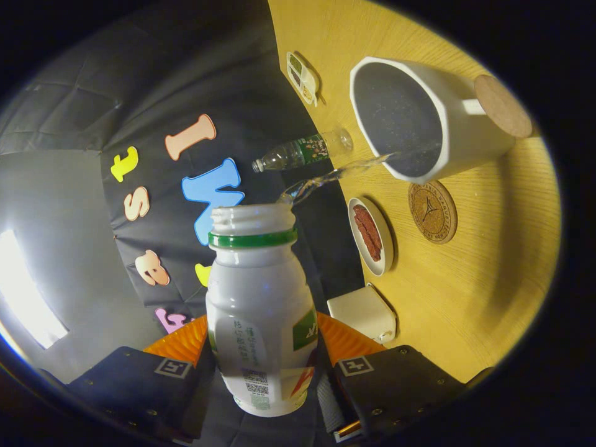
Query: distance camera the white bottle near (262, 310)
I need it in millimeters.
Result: approximately 72 millimeters
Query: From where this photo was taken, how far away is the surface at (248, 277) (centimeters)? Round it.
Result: approximately 8 centimeters
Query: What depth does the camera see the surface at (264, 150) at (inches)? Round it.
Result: approximately 26 inches
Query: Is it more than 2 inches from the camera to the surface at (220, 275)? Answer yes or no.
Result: yes
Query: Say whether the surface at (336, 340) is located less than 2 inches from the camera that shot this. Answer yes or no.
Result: no
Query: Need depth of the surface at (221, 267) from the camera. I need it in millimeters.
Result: approximately 79 millimeters
